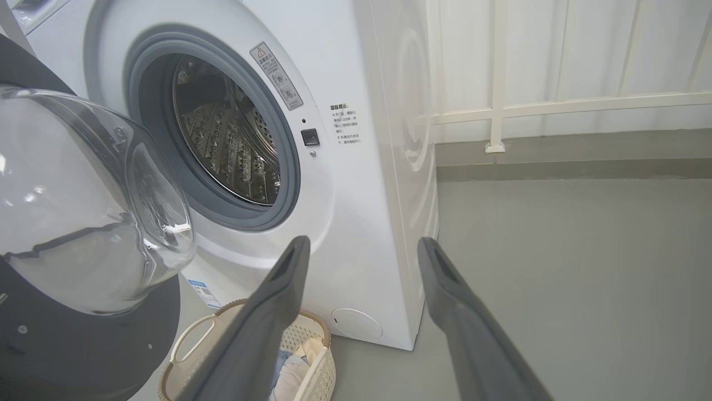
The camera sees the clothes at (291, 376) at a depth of 0.494 m.
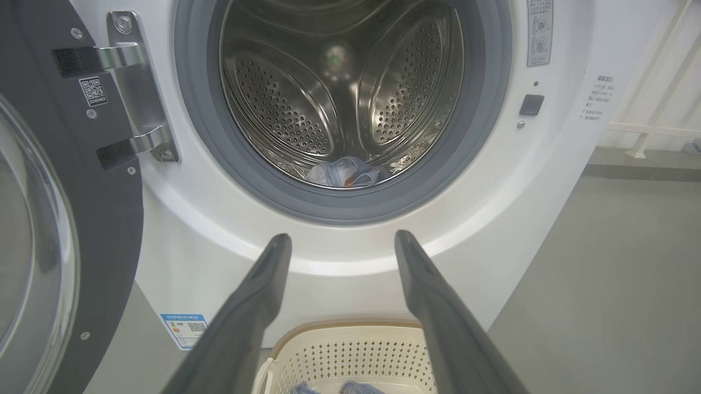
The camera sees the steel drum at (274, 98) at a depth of 0.597 m.
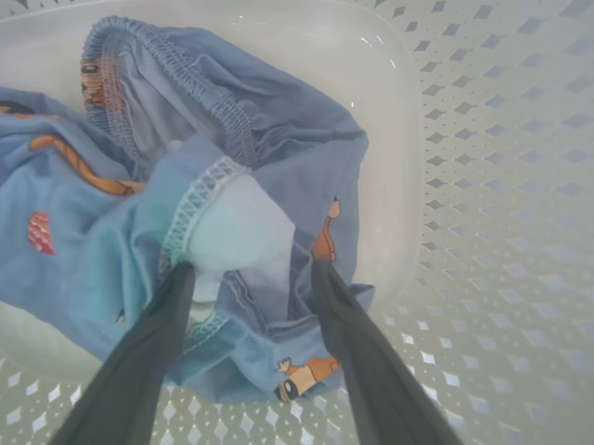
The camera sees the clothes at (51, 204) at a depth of 0.093 m.
